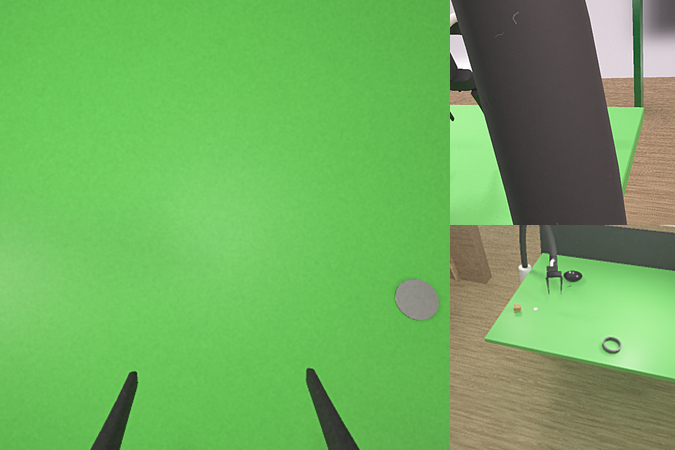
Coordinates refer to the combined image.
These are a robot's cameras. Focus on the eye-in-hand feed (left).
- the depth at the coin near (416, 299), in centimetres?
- 22.3 centimetres
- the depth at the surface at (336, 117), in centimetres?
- 26.4 centimetres
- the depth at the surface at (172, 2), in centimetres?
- 30.9 centimetres
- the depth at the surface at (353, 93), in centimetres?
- 26.9 centimetres
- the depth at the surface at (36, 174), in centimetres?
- 27.1 centimetres
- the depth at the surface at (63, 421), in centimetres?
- 21.9 centimetres
